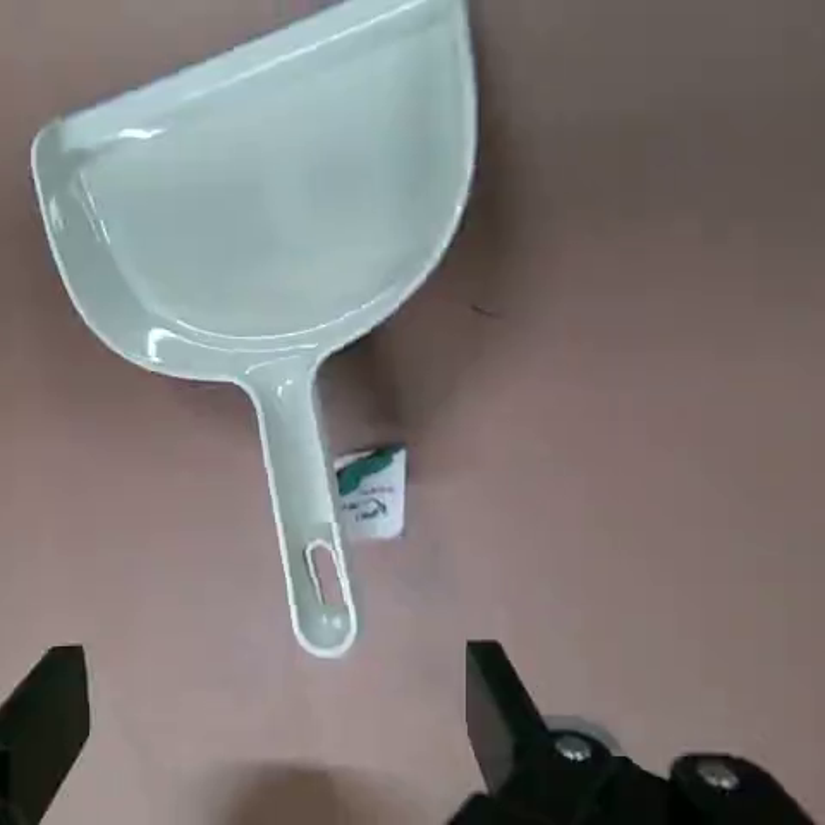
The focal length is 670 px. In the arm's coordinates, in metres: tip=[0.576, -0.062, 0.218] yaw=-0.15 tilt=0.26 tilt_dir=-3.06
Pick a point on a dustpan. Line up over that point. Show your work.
Dustpan: at (244, 210)
Going straight down, the gripper lands at: (401, 450)
Offset right in the picture ~ -0.086 m
Offset up in the picture ~ 0.128 m
Picture right, in the arm's axes = (cos(yaw), sin(yaw)) = (cos(-0.15), sin(-0.15)) = (0.989, -0.149)
Picture up, in the arm's axes = (-sin(yaw), cos(yaw)) = (0.149, 0.989)
Move = offset right * picture right + offset up * picture up = -0.086 * (0.989, -0.149) + 0.128 * (0.149, 0.989) = (-0.066, 0.139) m
Target = tip + move = (0.576, -0.062) + (-0.066, 0.139) = (0.510, 0.077) m
Distance to move = sqrt((-0.066)**2 + 0.139**2) = 0.154 m
Lined up to begin with (within 0.02 m)? 0.154 >= 0.02, so no
